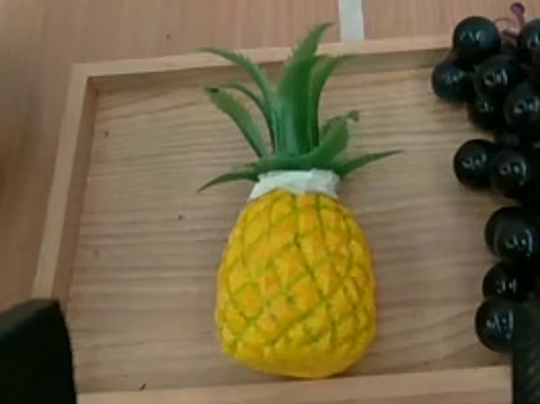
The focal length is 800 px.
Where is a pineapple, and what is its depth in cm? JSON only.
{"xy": [296, 288], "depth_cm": 26.2}
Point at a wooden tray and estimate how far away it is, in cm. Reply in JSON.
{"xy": [132, 236], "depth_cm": 33.9}
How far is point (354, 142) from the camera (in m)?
0.355
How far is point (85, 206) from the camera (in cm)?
34.8
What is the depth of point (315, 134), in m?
0.307
